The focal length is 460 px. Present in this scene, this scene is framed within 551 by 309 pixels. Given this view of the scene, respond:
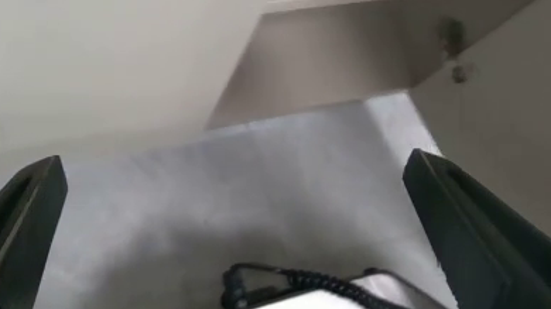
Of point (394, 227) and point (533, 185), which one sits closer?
point (533, 185)

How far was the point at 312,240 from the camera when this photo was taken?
31.55 inches

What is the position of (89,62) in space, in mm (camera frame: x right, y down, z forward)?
(-152, -76, 366)

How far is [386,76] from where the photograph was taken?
0.78m

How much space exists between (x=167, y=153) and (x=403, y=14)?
1.450 feet

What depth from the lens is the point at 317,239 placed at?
80.5cm

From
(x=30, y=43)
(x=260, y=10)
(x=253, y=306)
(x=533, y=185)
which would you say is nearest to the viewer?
(x=30, y=43)

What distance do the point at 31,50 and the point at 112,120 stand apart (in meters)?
0.18

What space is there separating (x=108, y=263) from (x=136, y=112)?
11.74 inches

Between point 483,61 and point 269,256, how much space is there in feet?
1.38

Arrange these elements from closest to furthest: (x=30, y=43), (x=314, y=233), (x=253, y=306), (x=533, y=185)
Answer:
(x=30, y=43) → (x=253, y=306) → (x=533, y=185) → (x=314, y=233)

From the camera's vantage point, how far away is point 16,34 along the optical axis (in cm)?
29.7

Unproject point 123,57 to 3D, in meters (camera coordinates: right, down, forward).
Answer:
(-0.126, -0.081, 0.375)

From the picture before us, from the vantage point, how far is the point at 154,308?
679 millimetres

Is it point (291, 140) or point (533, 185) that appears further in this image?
point (291, 140)

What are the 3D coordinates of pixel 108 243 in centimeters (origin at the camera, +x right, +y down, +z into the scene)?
(-26.2, 13.8, 68.5)

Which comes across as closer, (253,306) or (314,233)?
(253,306)

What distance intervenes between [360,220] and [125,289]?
42.3 centimetres

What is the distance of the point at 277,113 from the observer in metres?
0.69

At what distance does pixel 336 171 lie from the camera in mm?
857

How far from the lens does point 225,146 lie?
2.609ft

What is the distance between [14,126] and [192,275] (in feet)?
1.26

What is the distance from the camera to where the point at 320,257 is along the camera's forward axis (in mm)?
797
